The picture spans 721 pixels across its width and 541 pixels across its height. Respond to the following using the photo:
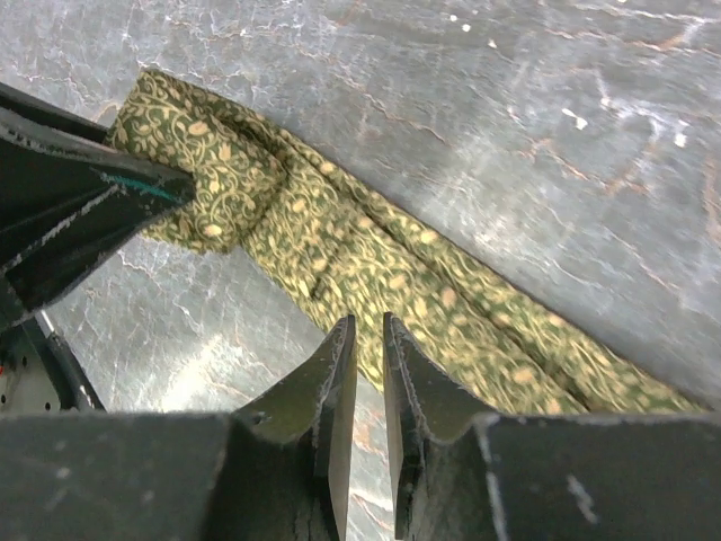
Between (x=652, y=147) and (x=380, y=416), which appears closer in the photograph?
(x=652, y=147)

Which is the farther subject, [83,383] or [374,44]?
[83,383]

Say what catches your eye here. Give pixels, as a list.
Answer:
- tie (406, 272)

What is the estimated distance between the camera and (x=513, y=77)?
181 mm

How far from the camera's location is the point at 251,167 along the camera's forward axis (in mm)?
205

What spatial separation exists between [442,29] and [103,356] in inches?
10.61

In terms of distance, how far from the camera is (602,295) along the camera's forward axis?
165 mm

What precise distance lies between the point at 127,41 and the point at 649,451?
348mm

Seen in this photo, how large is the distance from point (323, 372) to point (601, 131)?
5.21 inches

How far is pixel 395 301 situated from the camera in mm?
194

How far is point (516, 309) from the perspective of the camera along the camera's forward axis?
0.174 meters

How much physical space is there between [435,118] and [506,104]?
1.13 inches

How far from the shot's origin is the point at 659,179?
156 mm

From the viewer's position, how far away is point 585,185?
0.550ft

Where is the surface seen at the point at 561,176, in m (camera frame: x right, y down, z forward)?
(0.072, -0.034, 0.172)

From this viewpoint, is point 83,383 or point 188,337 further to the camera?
point 83,383

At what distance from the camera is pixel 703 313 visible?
150 mm

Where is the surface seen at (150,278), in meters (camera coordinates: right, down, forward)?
(-0.122, 0.005, 0.285)
